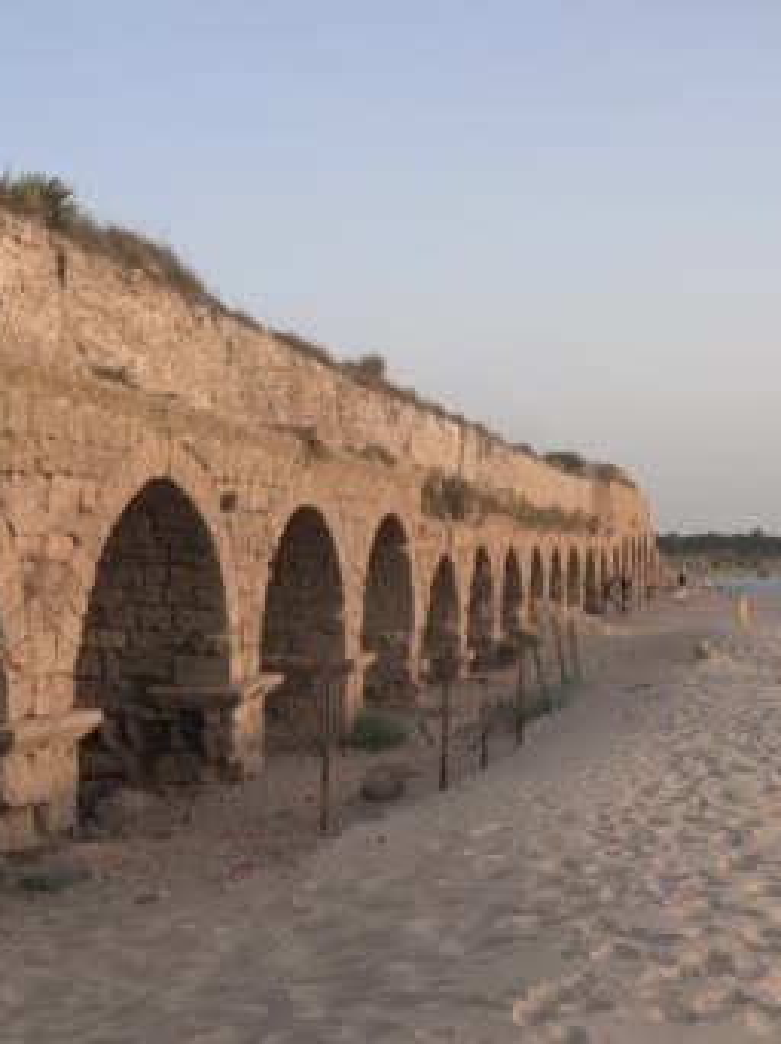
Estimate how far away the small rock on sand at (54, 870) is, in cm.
669.9
